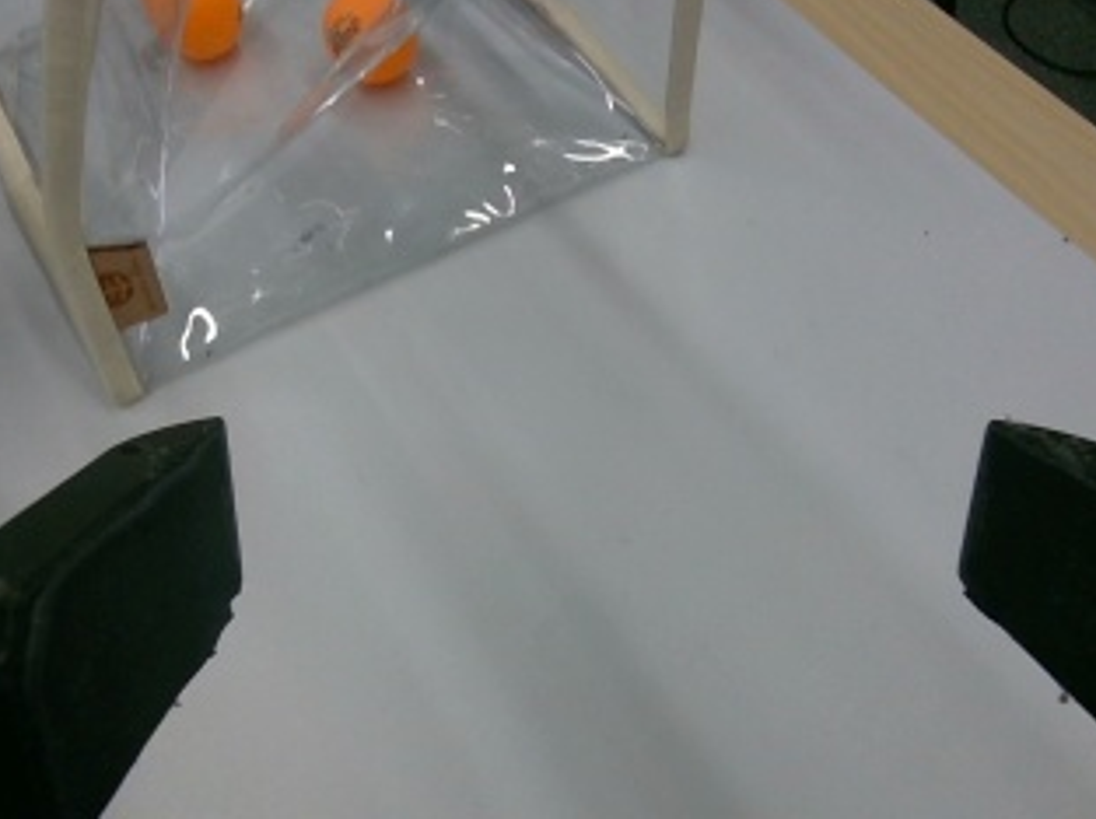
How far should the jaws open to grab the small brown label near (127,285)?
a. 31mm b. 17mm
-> b
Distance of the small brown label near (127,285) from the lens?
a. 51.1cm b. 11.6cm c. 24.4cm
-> c
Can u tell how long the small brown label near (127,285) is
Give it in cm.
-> 2.6cm
